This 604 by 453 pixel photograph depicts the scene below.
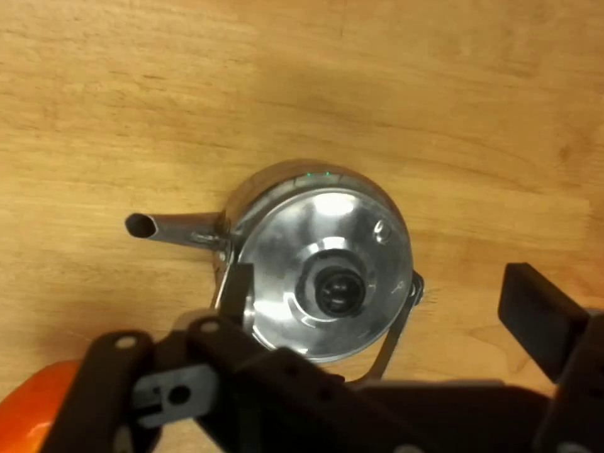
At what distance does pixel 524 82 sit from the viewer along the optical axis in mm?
321

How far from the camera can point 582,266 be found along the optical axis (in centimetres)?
36.8

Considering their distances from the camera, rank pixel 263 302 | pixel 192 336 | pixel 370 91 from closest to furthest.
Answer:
pixel 192 336
pixel 263 302
pixel 370 91

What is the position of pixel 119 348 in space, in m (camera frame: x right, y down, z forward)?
(-0.041, 0.027, 0.102)

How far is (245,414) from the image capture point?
9.5 cm

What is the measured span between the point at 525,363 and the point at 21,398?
35.9 cm

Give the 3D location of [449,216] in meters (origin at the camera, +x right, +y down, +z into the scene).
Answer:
(0.106, -0.007, 0.334)

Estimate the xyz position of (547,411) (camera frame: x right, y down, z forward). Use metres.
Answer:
(0.041, 0.031, 0.078)

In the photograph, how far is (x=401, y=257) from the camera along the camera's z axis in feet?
0.691

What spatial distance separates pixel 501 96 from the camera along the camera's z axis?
32.0 centimetres

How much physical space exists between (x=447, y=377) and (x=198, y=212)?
234 millimetres

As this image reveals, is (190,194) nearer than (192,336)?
No

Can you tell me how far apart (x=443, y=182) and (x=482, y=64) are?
82 millimetres

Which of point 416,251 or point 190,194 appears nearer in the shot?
point 190,194

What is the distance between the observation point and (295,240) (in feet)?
0.647

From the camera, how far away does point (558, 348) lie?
12.9 cm

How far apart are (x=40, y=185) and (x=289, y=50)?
0.170m

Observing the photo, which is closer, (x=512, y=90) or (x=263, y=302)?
(x=263, y=302)

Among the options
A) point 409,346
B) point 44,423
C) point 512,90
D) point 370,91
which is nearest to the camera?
point 44,423

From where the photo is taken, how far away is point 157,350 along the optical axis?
0.111 metres

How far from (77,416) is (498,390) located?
82mm

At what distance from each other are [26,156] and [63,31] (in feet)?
0.244

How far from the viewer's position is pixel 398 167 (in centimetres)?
31.7
